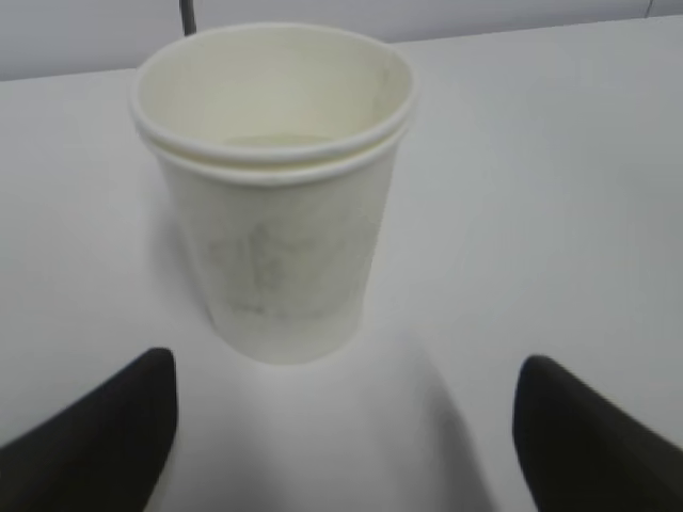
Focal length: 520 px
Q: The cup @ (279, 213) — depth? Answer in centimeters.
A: Roughly 11.3 centimeters from the viewpoint.
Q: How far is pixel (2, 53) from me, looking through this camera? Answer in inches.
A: That's 12.3 inches.
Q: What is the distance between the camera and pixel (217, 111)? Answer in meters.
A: 0.157 meters from the camera.
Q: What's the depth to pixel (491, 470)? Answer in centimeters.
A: The camera is 13.9 centimeters from pixel (491, 470).
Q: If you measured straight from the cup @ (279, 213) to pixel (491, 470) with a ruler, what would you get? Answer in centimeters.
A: About 8.9 centimeters.
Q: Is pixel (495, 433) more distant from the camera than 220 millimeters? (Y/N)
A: N
